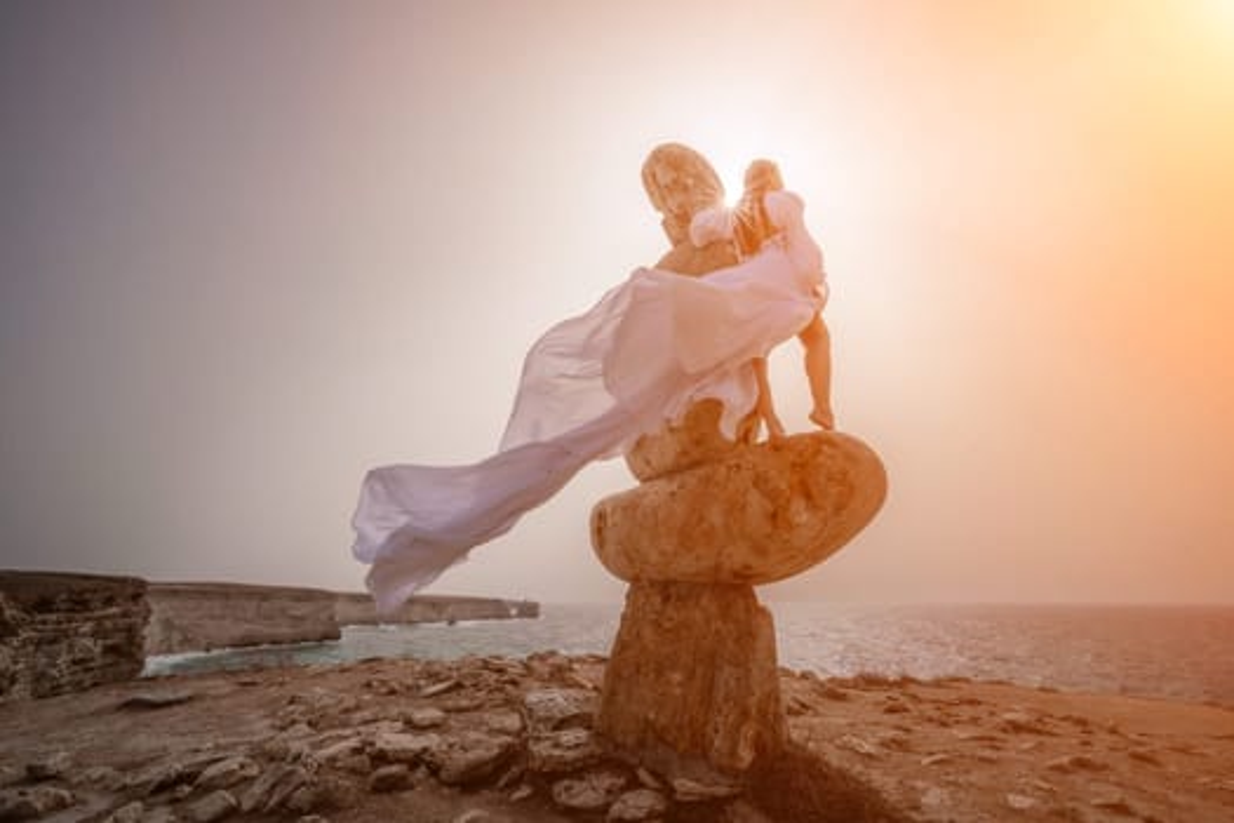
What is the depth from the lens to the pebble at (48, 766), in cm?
387.9
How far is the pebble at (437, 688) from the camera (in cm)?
531.2
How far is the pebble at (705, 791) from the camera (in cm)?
310.7
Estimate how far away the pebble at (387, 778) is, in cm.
324.8
